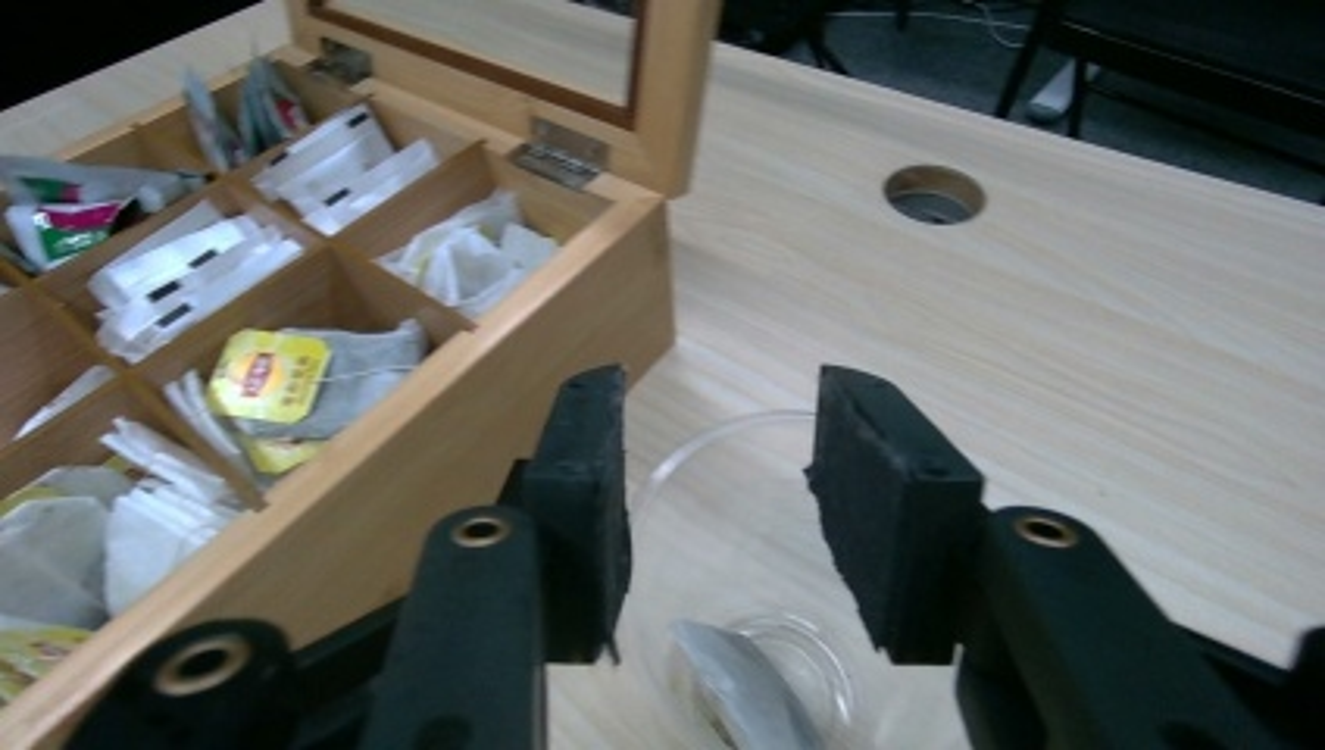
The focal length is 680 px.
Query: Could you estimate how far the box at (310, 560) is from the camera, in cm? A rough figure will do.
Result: I'd estimate 17 centimetres.
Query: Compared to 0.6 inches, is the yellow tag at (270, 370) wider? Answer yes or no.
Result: Yes.
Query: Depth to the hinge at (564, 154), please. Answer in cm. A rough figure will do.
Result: Its depth is about 25 centimetres.
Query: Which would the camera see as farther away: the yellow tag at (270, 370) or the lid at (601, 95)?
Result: The lid, it's more distant.
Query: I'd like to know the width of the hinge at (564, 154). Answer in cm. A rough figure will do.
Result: About 2 centimetres.
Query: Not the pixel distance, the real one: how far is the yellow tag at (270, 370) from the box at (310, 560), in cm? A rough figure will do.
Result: It's about 7 centimetres.
